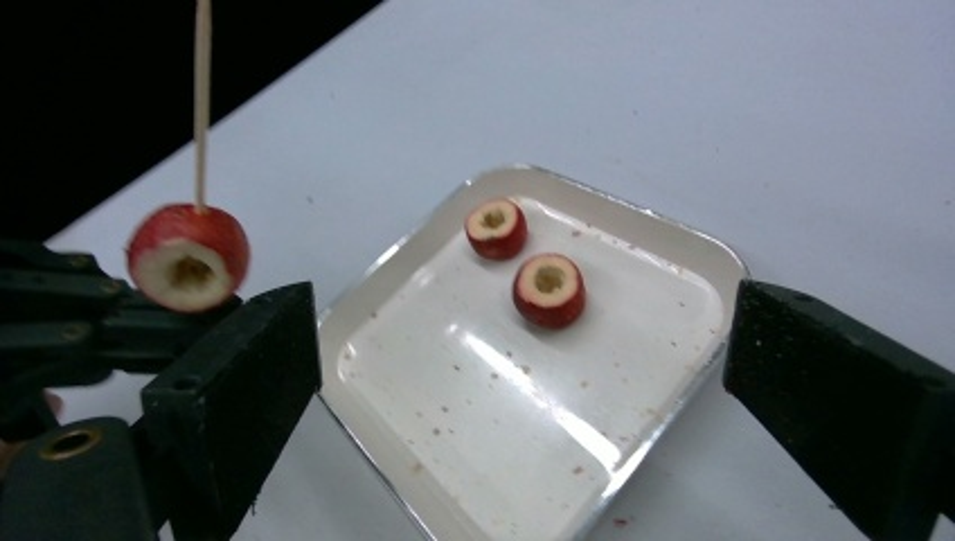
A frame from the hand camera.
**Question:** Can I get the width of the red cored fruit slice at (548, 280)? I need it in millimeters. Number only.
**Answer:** 28

